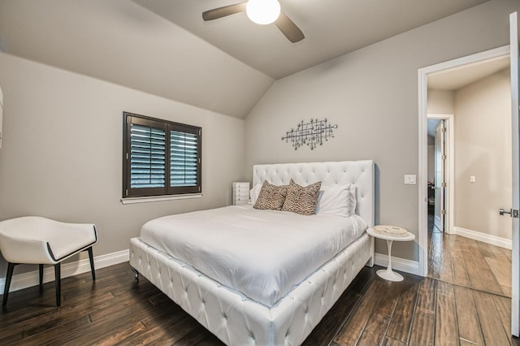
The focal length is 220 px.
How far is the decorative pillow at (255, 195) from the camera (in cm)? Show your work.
Opposite edges: (258, 182), (250, 204)
True size ~ 38.3 cm
Apparent size = sqrt((258 - 250)**2 + (204 - 182)**2) = 23 px
Depth = focal length * true size / apparent size = 220 * 38.3 / 23 = 366.3 cm
